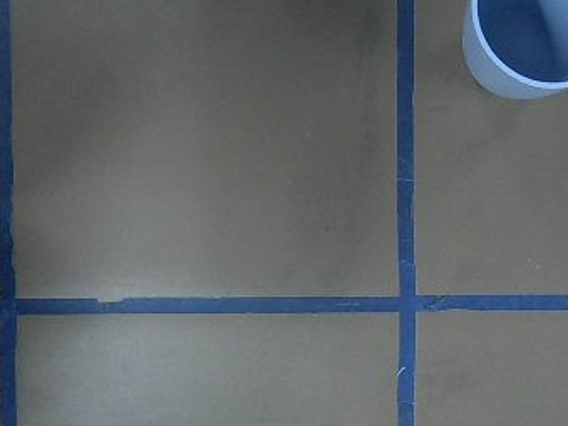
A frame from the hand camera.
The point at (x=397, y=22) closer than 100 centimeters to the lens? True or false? true
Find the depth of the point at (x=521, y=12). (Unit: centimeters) 46.3 centimeters
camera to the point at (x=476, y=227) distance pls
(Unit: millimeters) 469 millimeters
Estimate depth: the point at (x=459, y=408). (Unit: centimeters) 46.9 centimeters
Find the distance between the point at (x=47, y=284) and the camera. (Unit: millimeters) 494 millimeters
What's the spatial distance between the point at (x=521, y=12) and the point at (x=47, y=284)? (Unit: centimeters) 33.1 centimeters
